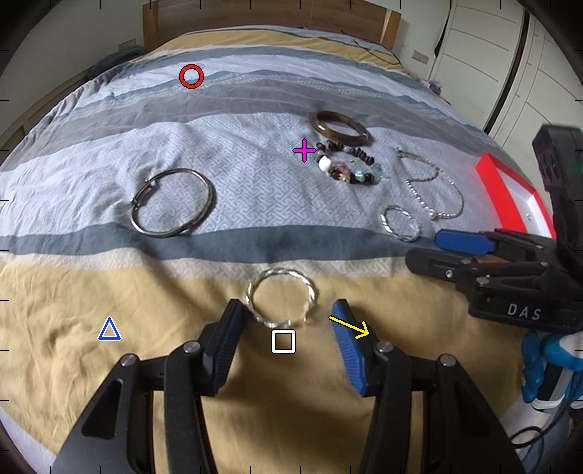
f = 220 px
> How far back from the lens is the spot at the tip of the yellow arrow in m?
0.085 meters.
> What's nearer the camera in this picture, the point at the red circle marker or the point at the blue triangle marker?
The point at the blue triangle marker.
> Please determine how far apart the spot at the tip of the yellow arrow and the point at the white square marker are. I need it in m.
0.043 meters.
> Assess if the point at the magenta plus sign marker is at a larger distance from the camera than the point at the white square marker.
Yes.
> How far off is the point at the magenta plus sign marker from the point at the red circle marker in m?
0.415 meters.
